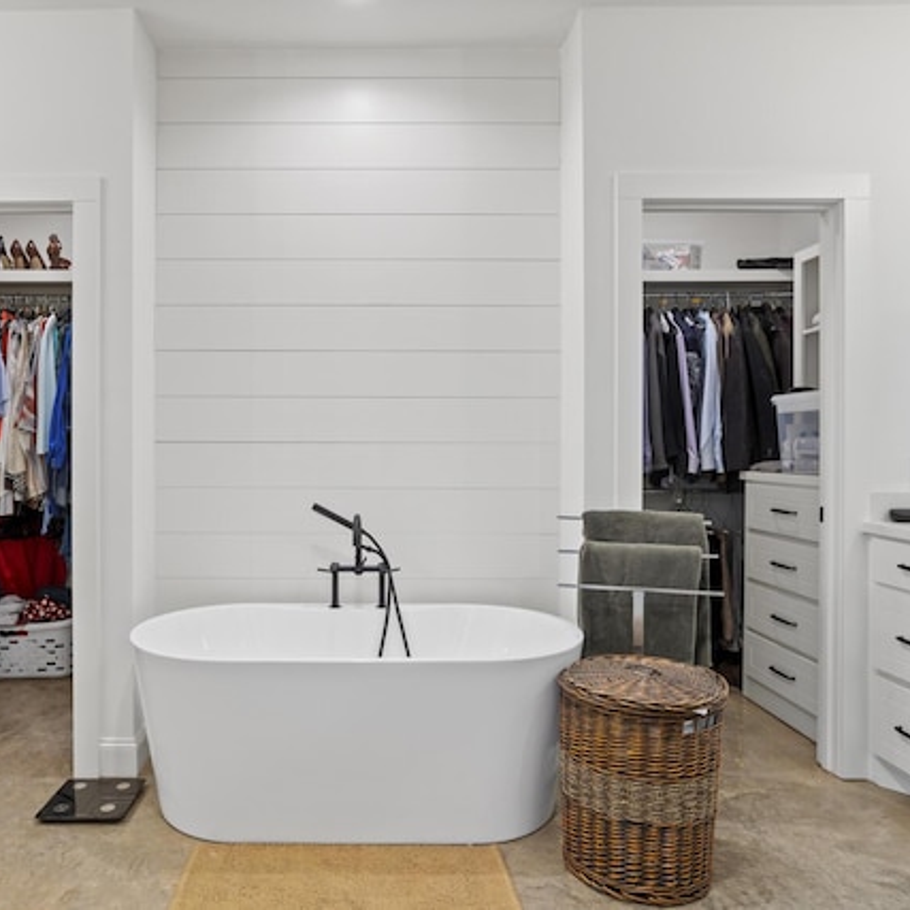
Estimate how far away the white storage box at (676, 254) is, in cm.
411.3
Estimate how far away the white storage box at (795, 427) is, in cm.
335.0
